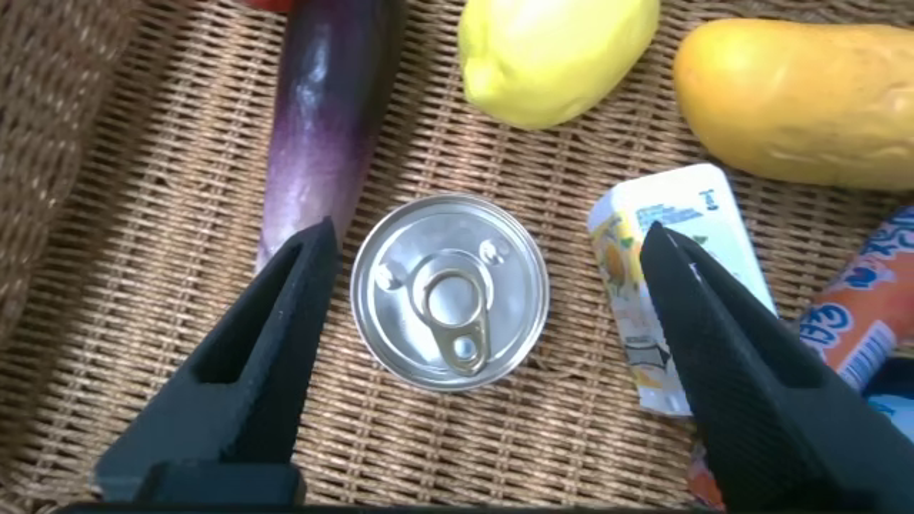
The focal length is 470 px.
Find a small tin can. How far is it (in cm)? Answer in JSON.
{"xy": [450, 293], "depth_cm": 15.1}
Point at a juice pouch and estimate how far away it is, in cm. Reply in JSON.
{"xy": [726, 232], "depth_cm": 15.2}
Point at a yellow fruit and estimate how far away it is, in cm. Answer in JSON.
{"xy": [807, 100], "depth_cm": 16.0}
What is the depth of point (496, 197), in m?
0.199
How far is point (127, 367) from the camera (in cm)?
18.7
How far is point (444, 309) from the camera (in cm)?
15.0
